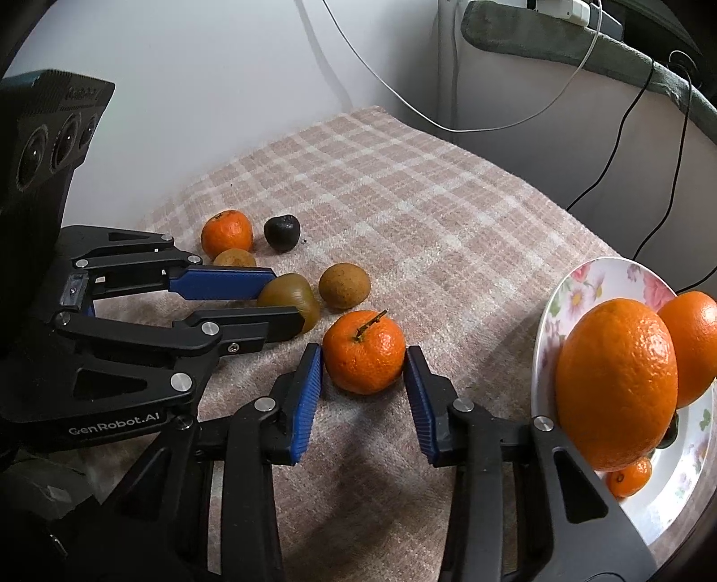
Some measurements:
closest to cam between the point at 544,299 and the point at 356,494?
point at 356,494
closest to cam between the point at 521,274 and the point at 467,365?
point at 467,365
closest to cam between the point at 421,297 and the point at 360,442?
point at 360,442
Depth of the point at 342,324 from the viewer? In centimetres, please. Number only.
11.6
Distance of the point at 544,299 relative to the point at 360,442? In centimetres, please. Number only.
13.6
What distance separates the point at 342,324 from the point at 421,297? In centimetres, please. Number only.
5.8
